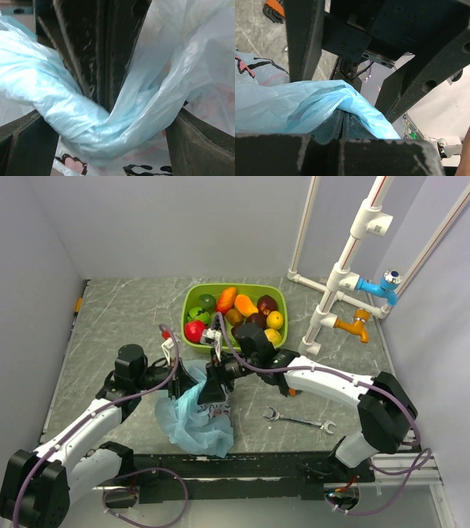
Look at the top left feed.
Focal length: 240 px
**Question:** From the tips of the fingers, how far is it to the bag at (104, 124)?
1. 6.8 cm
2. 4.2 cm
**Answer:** 2.

